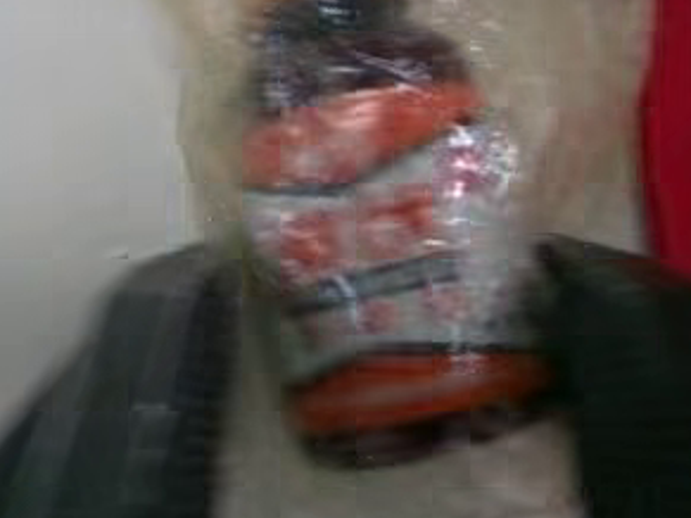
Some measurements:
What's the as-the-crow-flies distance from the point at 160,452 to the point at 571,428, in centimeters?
about 4.2 cm
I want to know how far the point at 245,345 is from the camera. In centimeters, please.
about 9.2 cm
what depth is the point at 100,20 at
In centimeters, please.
about 10.3 cm
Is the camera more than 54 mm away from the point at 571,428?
yep
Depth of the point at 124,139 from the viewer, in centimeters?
about 10.2 cm
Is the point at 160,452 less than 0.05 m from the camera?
nope
